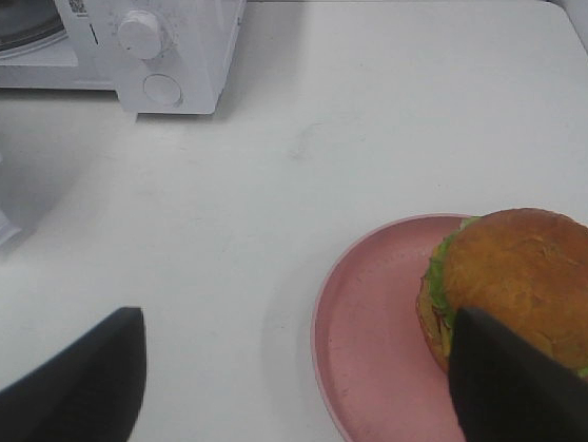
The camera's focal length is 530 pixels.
From the camera, how far is the pink plate at (381, 364), in centimeters? 37.0
The burger at (531, 286) and the spot at pixel (577, 32): which one is nearer to the camera? burger at (531, 286)
Need depth of the spot at pixel (391, 134) from the camera. Report lengths in centimeters. 51.8
Tell me the distance from the viewpoint to the spot at pixel (439, 181). Report lengths in centimeters. 47.8
The spot at pixel (217, 376) and the spot at pixel (453, 140): which one is nearer to the camera? spot at pixel (217, 376)
Tell me the distance from the viewpoint to the spot at pixel (222, 391). Report lengths in centimeters. 36.6
Distance of the pink plate at (381, 364) relative to the burger at (531, 286), in centimeters? 12.1
